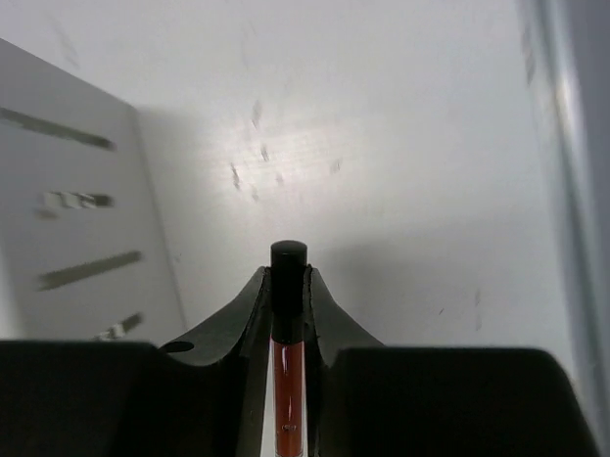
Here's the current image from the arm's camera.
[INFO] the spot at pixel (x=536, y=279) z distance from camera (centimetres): 22.8
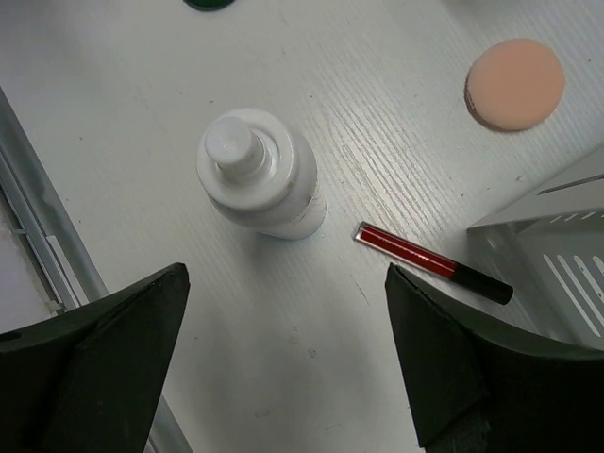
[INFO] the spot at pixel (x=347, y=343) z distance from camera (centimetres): 24.7
